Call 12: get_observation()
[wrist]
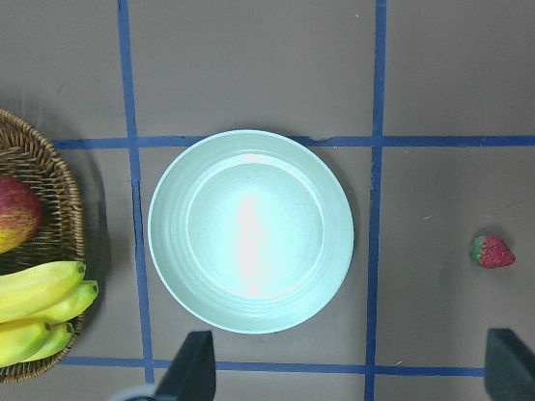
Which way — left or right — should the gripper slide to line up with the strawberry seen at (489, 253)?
right
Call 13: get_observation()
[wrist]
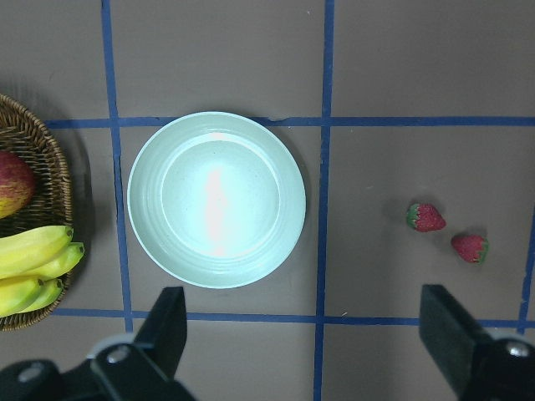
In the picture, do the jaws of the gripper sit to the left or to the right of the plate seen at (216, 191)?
right
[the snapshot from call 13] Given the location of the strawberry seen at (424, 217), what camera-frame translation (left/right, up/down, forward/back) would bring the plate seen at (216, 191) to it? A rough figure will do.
right 22 centimetres; down 3 centimetres; back 3 centimetres
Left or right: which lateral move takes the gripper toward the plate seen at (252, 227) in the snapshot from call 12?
left
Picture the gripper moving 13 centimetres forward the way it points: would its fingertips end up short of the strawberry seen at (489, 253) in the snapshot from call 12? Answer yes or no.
yes
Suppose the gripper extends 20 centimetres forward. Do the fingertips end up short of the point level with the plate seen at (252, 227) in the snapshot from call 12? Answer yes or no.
yes
